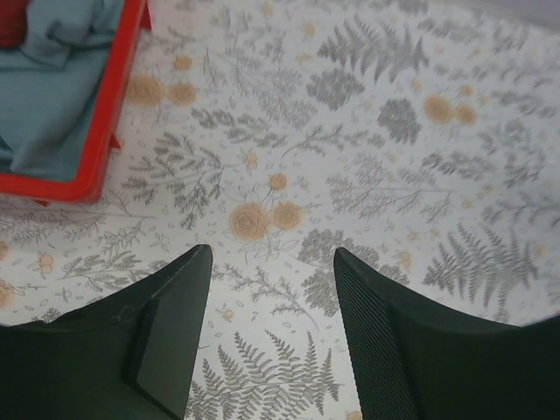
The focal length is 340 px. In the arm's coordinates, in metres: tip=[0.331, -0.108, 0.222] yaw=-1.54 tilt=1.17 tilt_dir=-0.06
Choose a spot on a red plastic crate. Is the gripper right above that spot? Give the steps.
Red plastic crate: pixel (84, 188)
Spot straight below the gripper: (226, 287)
Gap right in the picture ~ -0.118 m
Gap up in the picture ~ 0.065 m
Picture right, in the arm's axes = (cos(yaw), sin(yaw)) = (cos(-1.54), sin(-1.54)) = (0.031, -1.000)
Picture up, in the arm's axes = (-sin(yaw), cos(yaw)) = (1.000, 0.031)
Move = gap right * picture right + gap up * picture up = -0.118 * (0.031, -1.000) + 0.065 * (1.000, 0.031) = (0.061, 0.120) m
New position = tip + move = (0.331, -0.108) + (0.061, 0.120) = (0.392, 0.012) m
Length of the move = sqrt(0.061**2 + 0.120**2) = 0.135 m
Lined up (within 0.02 m)? 0.135 >= 0.02, so no
